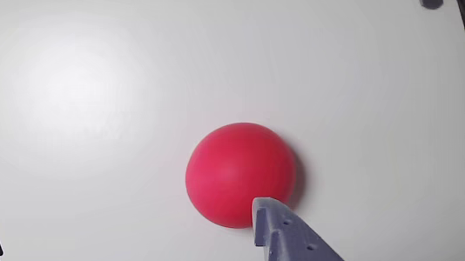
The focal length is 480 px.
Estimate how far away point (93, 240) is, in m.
0.295
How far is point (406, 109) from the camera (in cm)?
31.2
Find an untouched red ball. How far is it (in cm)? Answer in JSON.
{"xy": [243, 162], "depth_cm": 25.2}
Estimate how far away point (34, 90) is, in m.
0.303
